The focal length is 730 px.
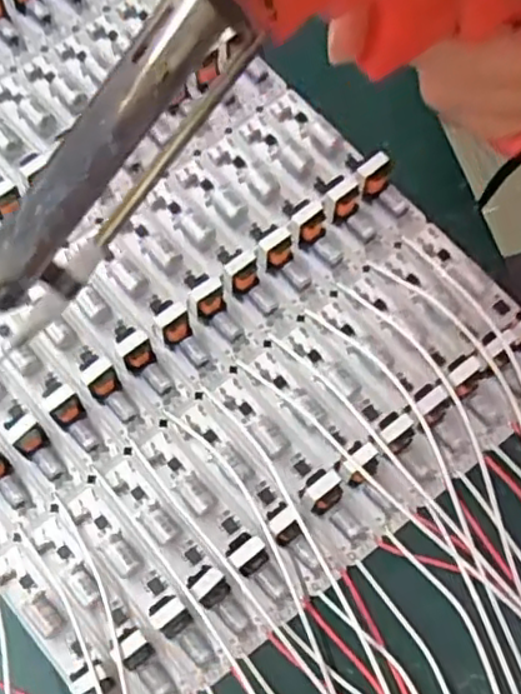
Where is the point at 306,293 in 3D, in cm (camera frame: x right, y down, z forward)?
(1.5, -1.6, 26.4)

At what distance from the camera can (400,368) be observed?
0.819ft

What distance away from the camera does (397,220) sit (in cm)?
27.6

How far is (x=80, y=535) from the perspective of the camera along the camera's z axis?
222 mm

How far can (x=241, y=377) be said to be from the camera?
248mm

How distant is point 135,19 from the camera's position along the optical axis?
31.6 centimetres

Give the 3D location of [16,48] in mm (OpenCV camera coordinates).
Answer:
(-95, -110, 307)

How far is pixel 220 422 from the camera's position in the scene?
0.788 ft

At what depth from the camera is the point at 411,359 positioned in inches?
9.80

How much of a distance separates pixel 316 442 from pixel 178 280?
7.6 centimetres

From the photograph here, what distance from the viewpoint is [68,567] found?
218mm

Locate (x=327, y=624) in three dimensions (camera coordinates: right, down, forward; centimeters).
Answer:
(2.1, 8.6, 21.2)

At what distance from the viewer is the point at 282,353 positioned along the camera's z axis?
25.3 cm
